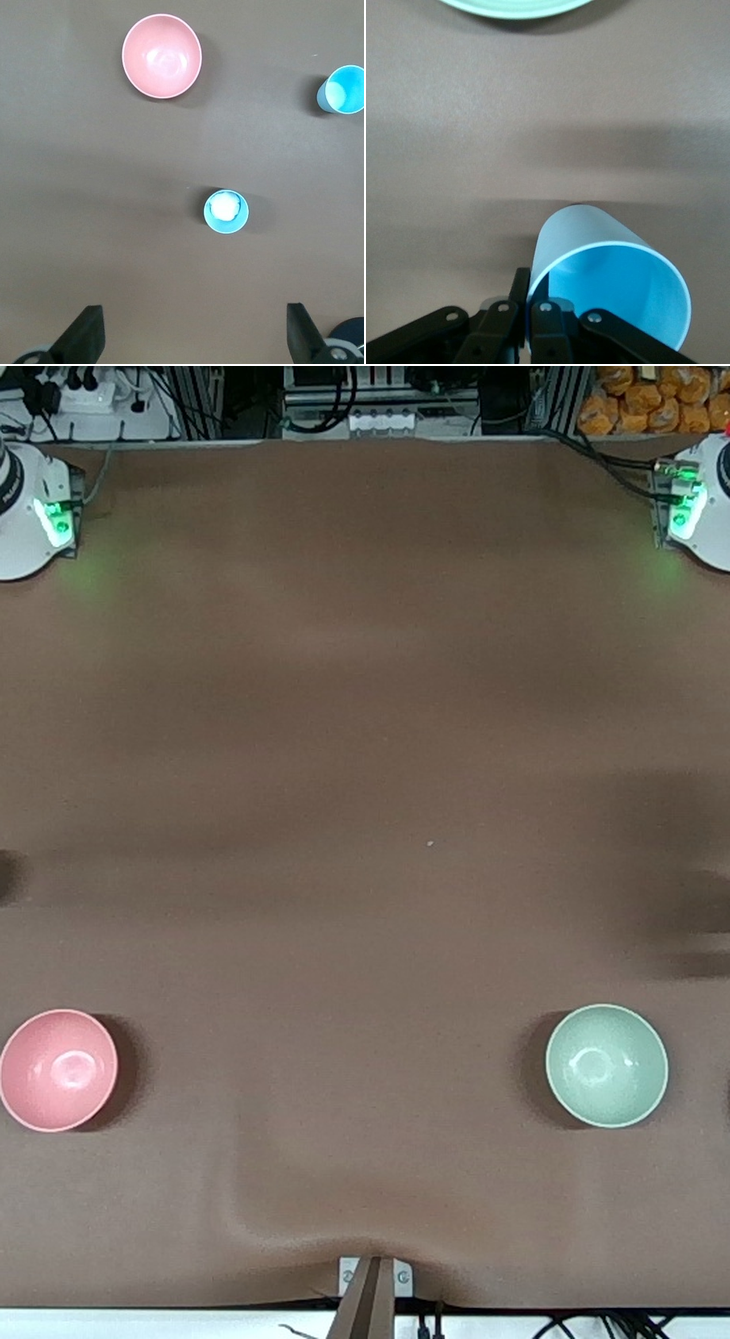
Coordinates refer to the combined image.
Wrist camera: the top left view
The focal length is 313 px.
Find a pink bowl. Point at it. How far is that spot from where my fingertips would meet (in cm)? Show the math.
Where the fingertips would meet: at (196, 308), depth ≈ 16.4 cm
Pink bowl: at (161, 55), depth ≈ 55.3 cm
Ahead = object depth − fingertip depth = 55.3 − 16.4 = 38.9 cm
Right of the fingertips ≈ -8.8 cm
Down from the fingertips ≈ -30.8 cm
Total distance = √(ahead² + right² + down²) = √(38.9² + (-8.8)² + (-30.8)²) = 50.4 cm
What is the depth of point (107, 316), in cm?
65.9
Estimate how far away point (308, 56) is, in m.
0.557
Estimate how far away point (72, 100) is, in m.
0.578
